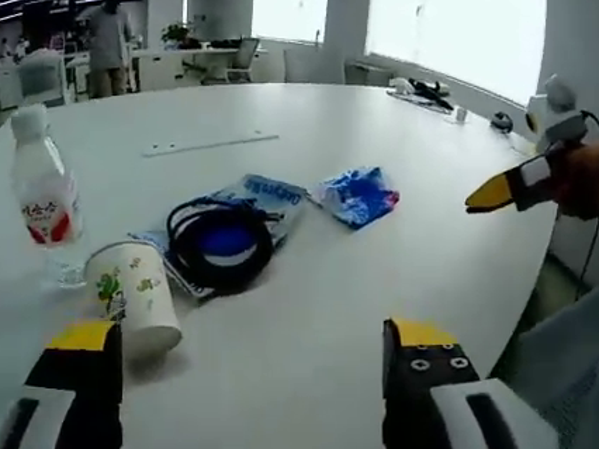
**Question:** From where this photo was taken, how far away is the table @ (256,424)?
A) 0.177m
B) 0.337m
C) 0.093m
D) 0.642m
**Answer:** A)

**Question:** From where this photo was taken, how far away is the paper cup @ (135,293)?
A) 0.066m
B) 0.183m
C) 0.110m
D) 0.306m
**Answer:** B)

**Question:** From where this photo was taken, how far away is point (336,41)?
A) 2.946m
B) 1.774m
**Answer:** A)

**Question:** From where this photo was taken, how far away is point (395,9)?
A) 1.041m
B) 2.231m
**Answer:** B)

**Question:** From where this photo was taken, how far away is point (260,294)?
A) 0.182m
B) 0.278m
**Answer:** B)

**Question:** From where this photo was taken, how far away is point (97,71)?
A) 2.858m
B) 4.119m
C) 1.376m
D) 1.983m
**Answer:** D)

